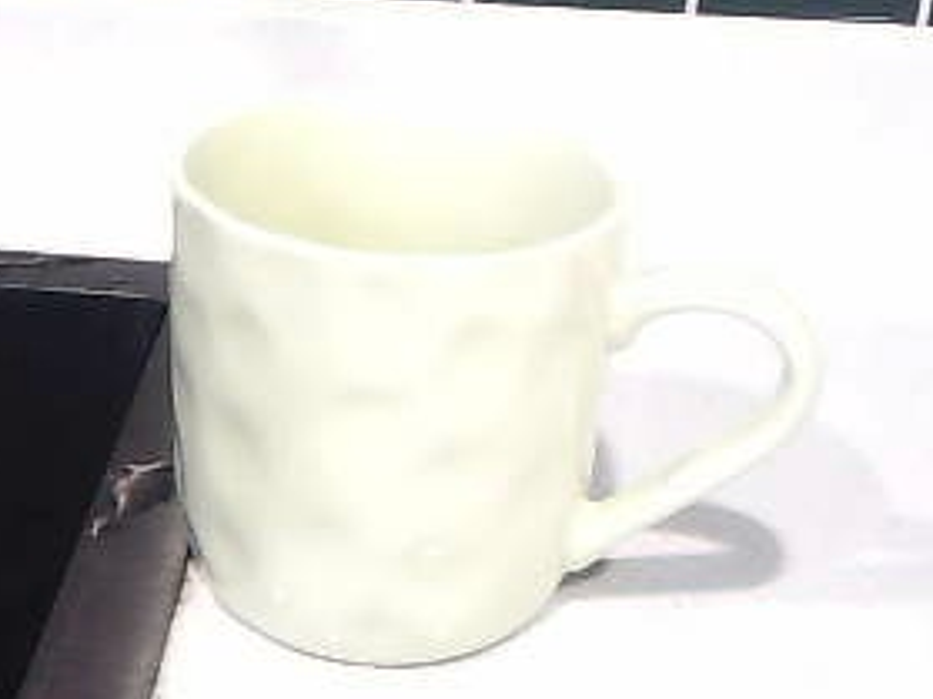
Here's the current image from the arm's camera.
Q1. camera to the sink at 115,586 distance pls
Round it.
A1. 32 cm.

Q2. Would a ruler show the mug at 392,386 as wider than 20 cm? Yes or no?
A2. No.

